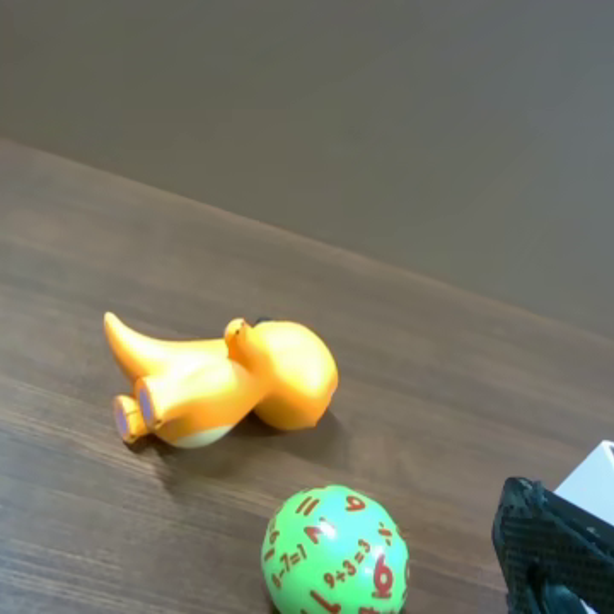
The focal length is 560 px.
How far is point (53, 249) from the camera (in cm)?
46.6
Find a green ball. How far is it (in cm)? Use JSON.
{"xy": [336, 570], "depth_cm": 22.3}
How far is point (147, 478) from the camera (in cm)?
30.2
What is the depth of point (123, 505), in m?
0.28
